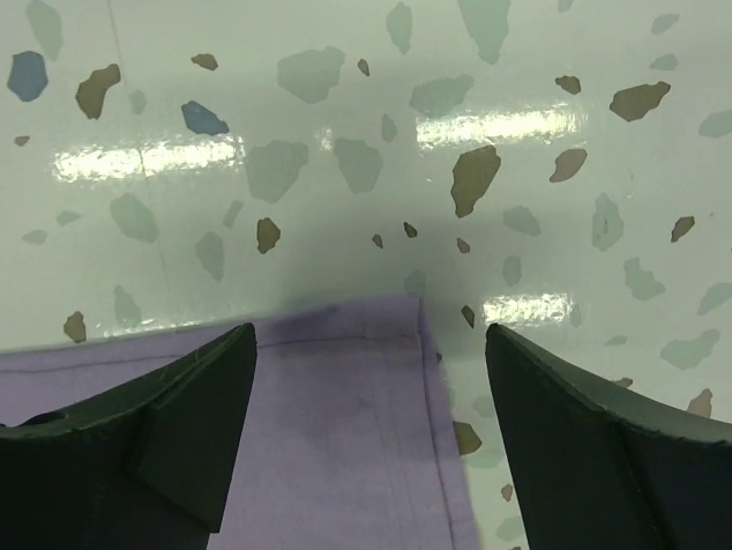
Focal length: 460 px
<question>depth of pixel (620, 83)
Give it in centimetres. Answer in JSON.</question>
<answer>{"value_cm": 14.6}</answer>
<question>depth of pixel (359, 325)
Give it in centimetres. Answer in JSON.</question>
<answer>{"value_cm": 16.9}</answer>
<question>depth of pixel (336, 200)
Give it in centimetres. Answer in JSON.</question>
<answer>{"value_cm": 15.7}</answer>
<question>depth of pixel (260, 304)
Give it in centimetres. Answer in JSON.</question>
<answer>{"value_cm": 16.7}</answer>
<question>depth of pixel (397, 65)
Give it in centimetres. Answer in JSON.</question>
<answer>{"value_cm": 14.5}</answer>
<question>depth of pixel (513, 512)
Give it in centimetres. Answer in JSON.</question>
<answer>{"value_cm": 19.1}</answer>
